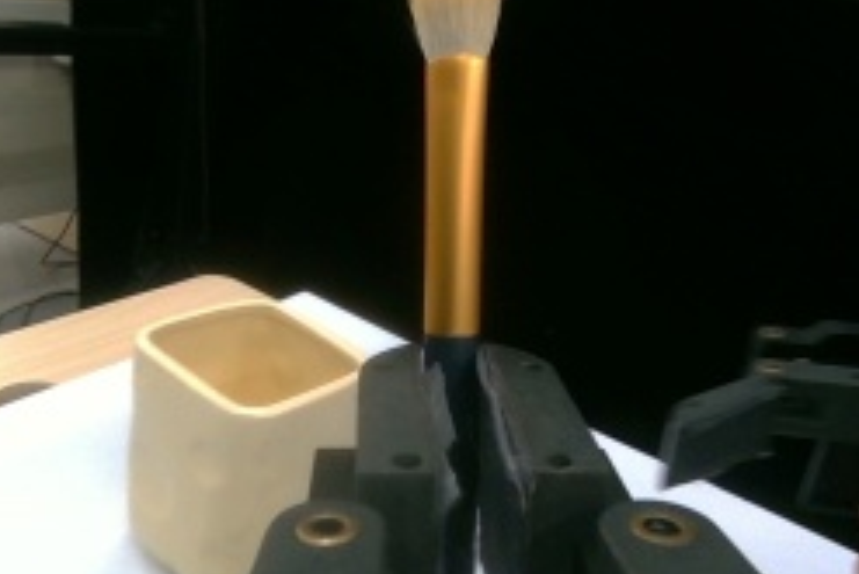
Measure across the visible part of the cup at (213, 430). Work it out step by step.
Physical size ~ 12.3 cm
Endpoints: (137, 533), (298, 318)
Size in pixels = sqrt((298 - 137)**2 + (533 - 318)**2) = 269 px
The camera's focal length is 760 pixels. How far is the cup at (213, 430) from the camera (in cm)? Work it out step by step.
Distance from the camera = focal length * physical size / size in pixels = 760 * 12.3 / 269 = 34.8 cm
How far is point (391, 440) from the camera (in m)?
0.081
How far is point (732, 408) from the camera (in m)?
0.201
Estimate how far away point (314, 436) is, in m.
0.310
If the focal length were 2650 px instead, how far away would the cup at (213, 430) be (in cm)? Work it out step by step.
Distance from the camera = focal length * physical size / size in pixels = 2650 * 12.3 / 269 = 121.2 cm
